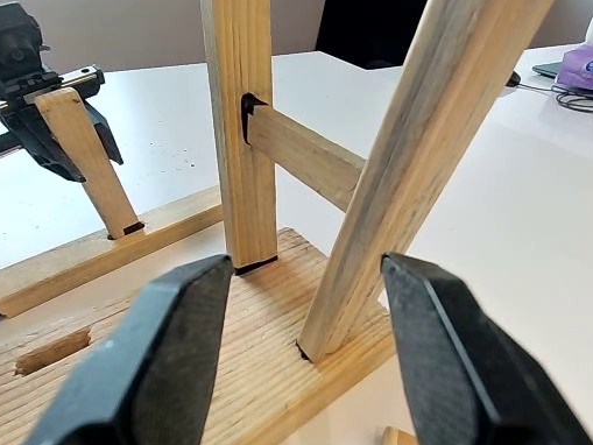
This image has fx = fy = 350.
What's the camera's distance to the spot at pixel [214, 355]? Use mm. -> about 90mm
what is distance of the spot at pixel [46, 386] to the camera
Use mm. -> about 190mm
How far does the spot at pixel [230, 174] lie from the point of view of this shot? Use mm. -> about 227mm
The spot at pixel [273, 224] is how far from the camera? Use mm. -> about 253mm
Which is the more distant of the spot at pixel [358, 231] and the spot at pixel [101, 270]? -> the spot at pixel [101, 270]
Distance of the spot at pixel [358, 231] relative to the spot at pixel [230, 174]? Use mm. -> about 119mm
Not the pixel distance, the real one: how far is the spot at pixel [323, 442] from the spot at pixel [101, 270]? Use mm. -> about 212mm
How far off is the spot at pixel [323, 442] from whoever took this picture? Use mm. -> about 179mm
